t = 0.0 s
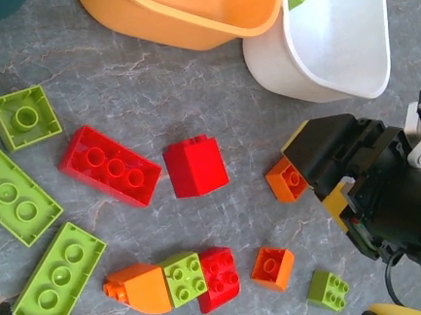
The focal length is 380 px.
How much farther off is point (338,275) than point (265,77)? roughly 2.4 inches
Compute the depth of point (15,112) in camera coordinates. roughly 8.7 inches
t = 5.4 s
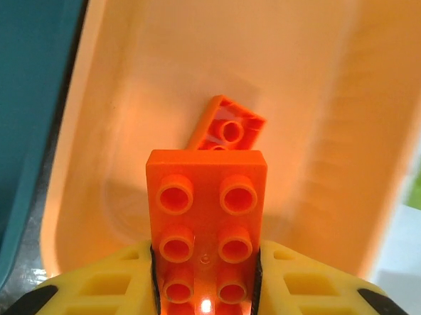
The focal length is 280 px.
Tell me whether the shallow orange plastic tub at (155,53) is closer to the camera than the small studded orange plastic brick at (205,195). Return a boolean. false
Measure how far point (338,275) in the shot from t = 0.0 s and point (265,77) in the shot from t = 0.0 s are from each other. roughly 9.1 inches
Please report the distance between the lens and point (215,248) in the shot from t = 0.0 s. roughly 12.4 inches
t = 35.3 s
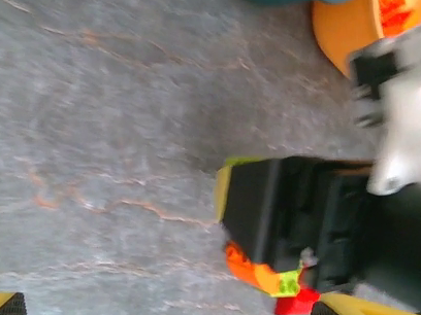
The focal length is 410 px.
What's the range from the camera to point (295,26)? roughly 14.0 inches
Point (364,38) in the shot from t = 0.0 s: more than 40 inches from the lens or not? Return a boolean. false
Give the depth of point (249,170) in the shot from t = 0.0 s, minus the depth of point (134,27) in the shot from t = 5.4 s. 8.2 inches
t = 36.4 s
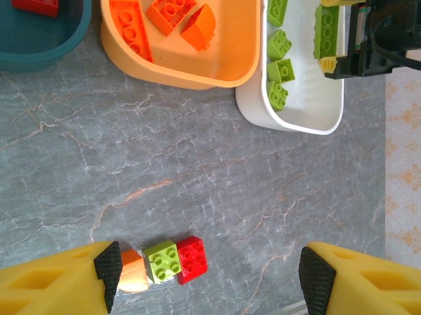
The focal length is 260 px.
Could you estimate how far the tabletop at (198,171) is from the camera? roughly 12.3 inches
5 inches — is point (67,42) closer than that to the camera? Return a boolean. false
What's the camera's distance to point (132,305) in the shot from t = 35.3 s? roughly 10.6 inches
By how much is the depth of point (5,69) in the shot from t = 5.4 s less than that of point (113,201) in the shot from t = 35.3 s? 4.3 inches
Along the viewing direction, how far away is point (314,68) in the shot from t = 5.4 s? roughly 7.6 inches
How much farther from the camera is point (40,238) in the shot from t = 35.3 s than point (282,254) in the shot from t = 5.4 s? 5.7 inches
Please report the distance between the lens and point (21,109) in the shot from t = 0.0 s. roughly 8.8 inches
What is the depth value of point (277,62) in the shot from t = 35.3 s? roughly 13.5 inches
